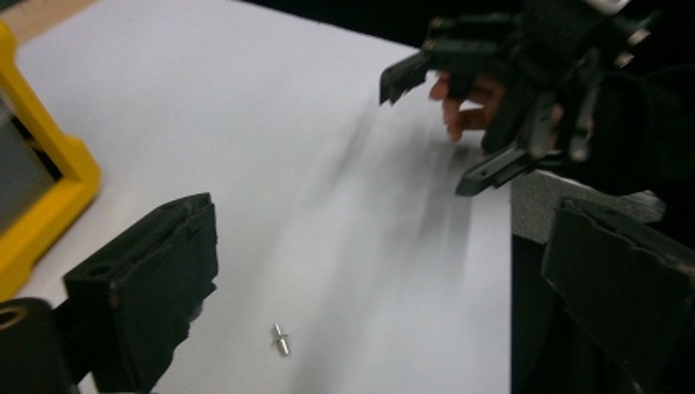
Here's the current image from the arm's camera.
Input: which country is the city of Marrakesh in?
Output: Morocco
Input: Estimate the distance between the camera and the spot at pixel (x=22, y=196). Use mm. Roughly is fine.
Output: Estimated at 214 millimeters.
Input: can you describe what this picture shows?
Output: A wrist-camera view of a white work surface with a small silver part on it, dark gripper jaws in the foreground, a yellow-edged object at left, and another black gripper with a person's hand at upper right.
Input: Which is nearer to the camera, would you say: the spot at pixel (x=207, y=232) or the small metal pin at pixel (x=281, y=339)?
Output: That would be the spot at pixel (x=207, y=232).
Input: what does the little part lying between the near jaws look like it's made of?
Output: Shiny metal
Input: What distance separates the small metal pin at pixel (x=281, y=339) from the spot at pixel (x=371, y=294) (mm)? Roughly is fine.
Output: 67 millimeters or so.
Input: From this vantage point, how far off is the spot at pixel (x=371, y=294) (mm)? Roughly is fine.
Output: That's 247 millimeters.
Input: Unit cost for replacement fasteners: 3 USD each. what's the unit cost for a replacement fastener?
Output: 3 USD
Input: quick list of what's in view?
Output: Small metal part, yellow-framed object, black grippers, hand, white tabletop
